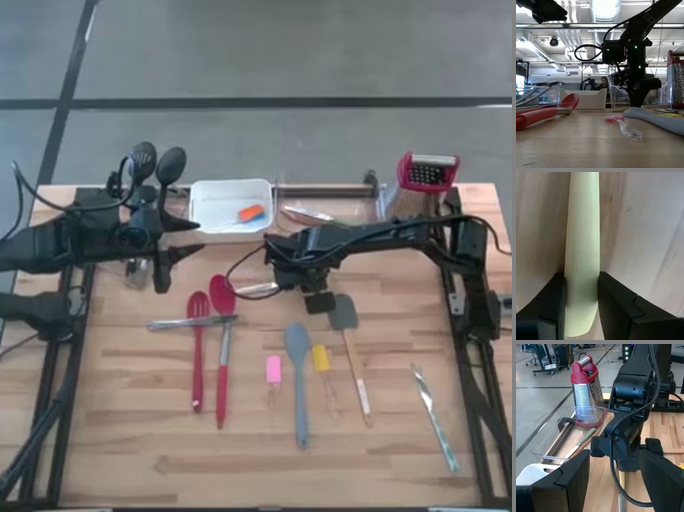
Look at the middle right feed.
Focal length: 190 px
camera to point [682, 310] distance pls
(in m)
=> The camera is 0.138 metres from point [682, 310].
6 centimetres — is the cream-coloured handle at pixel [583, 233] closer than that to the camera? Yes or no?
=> No.
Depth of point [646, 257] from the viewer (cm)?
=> Depth: 11.1 centimetres.
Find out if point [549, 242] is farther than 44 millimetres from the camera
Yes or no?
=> Yes.
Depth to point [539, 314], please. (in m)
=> Roughly 0.060 metres.
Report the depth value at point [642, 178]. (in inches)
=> Roughly 3.6 inches.
